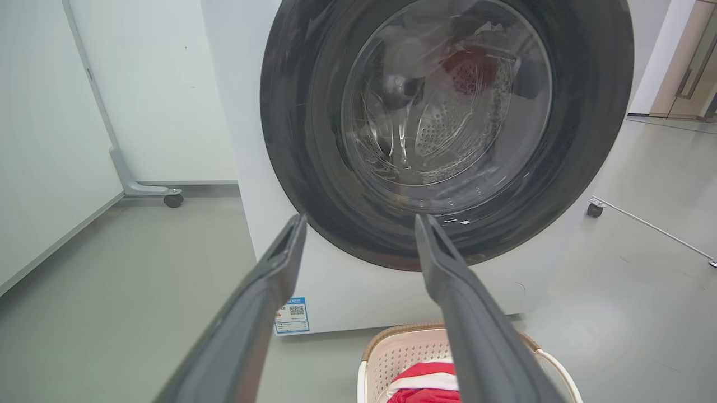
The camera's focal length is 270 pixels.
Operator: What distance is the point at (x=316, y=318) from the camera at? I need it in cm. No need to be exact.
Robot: Roughly 59 centimeters from the viewpoint.
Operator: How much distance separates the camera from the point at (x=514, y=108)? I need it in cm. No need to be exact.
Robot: Close to 42 centimeters.
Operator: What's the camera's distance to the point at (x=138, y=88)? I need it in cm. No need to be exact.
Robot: It's 81 centimeters away.
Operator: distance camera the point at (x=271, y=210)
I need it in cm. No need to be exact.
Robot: Looks like 45 centimeters.
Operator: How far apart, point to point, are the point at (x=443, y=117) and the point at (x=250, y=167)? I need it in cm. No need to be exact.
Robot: They're about 31 centimeters apart.
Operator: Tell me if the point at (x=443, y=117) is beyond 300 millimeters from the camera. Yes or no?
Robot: Yes
